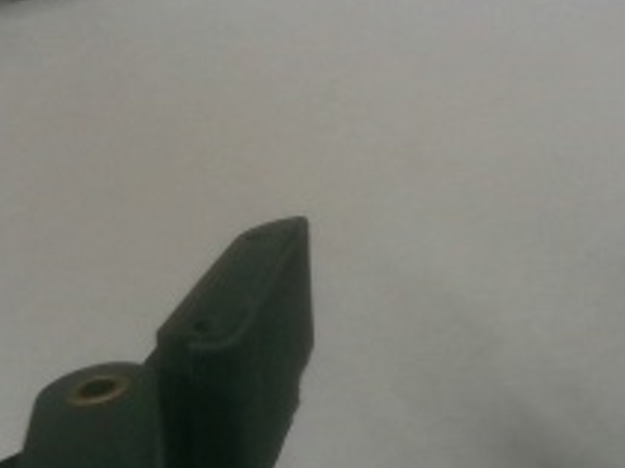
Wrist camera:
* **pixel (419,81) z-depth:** 21.7 cm
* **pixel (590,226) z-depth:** 16.3 cm
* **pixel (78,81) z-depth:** 26.2 cm
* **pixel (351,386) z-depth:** 15.3 cm
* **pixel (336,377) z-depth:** 15.5 cm
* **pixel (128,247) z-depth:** 19.9 cm
